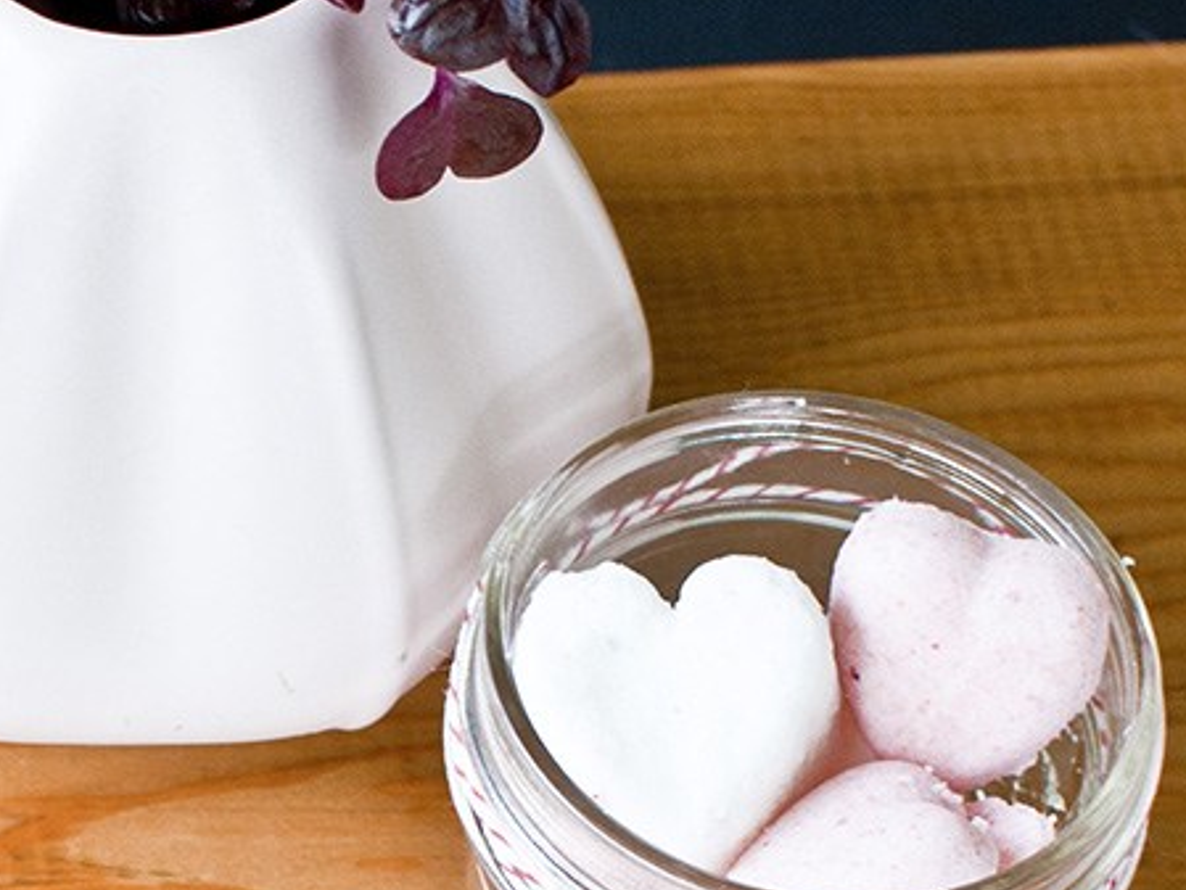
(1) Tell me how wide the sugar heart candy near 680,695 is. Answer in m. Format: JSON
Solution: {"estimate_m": 0.034}
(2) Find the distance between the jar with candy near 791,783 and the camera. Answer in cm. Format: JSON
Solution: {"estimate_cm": 56.9}
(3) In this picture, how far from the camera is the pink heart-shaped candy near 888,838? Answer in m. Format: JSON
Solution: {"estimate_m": 0.559}
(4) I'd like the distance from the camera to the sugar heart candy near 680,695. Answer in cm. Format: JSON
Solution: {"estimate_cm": 56.5}
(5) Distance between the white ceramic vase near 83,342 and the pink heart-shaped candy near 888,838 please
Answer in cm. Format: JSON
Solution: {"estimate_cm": 10.1}
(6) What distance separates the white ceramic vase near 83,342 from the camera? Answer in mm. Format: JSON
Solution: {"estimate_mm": 570}
